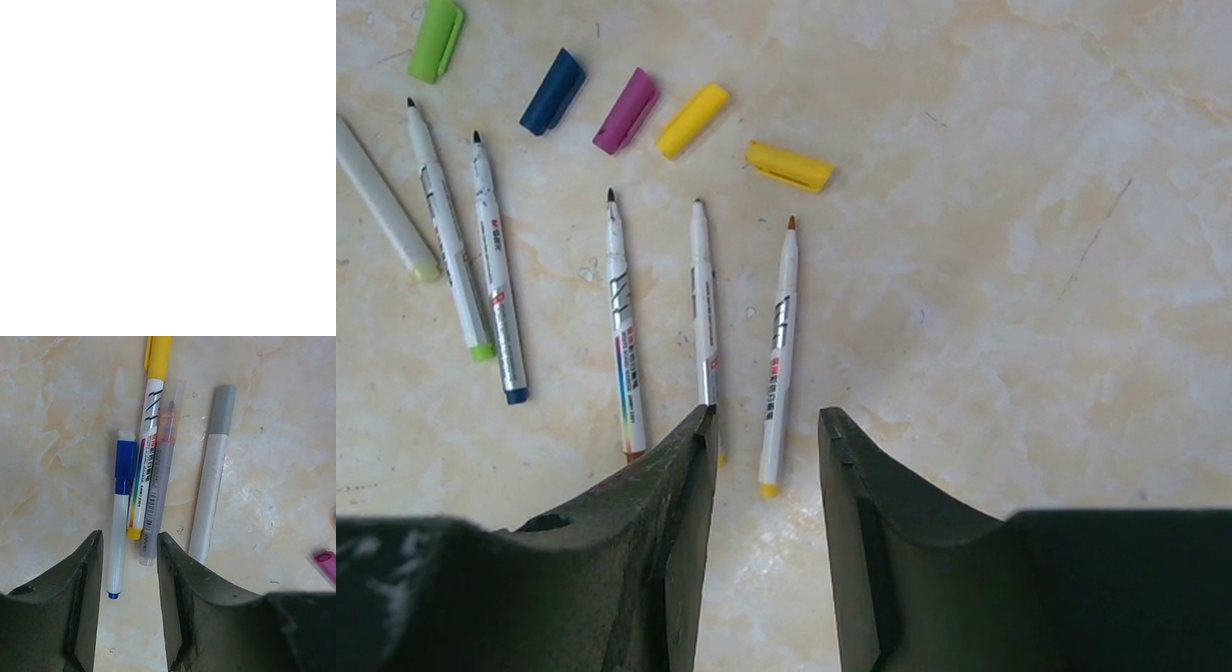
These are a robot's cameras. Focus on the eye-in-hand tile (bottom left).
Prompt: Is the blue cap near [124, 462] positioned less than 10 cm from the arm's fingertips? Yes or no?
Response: Yes

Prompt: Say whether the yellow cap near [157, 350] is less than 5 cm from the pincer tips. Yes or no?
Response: No

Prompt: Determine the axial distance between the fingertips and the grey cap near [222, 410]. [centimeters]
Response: ~7.3 cm

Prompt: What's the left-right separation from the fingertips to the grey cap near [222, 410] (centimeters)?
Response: 5.6 cm right

